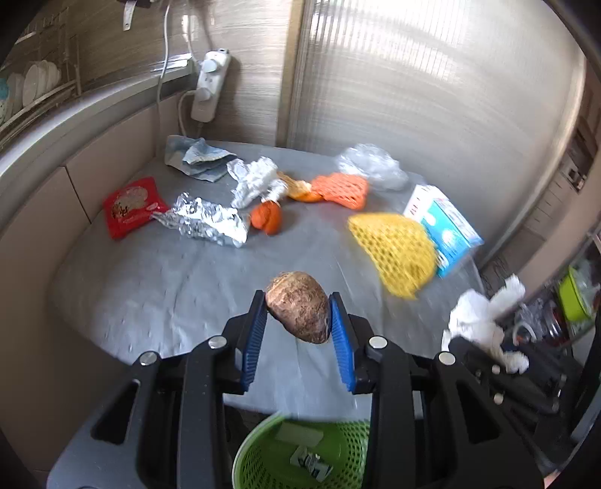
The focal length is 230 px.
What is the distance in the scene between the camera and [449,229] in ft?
0.75

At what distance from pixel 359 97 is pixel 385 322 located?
1.374ft

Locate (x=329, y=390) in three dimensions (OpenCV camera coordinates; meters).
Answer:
(0.027, 0.118, 0.161)

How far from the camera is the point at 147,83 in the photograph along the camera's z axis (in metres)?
0.27

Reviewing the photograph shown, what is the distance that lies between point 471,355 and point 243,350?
156 mm

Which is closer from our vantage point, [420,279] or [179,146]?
[420,279]

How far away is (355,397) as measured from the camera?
159 mm

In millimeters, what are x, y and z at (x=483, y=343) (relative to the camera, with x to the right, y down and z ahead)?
(155, 81, 131)

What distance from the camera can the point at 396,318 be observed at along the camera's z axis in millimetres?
209

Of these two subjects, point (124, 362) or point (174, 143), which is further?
point (174, 143)

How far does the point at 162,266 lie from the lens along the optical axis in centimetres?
21.4

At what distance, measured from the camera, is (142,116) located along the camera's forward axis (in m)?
0.29

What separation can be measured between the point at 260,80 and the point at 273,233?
0.35 metres

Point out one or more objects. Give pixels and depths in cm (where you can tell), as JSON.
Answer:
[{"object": "power strip", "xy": [210, 87], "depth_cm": 37.5}, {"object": "green mesh basket", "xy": [331, 436]}, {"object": "grey table", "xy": [169, 285], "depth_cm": 20.2}]

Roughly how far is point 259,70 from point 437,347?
0.54m

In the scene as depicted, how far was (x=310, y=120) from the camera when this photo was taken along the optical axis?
439 millimetres

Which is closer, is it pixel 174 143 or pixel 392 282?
pixel 392 282

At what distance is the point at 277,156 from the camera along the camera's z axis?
39.0 centimetres
